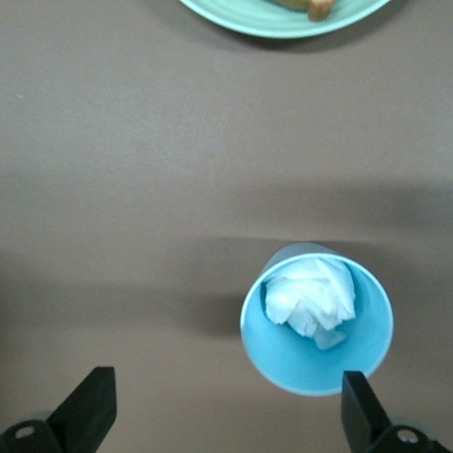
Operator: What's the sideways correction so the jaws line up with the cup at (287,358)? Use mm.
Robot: Right: 30 mm
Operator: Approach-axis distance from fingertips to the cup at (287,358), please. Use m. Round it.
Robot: 0.06 m
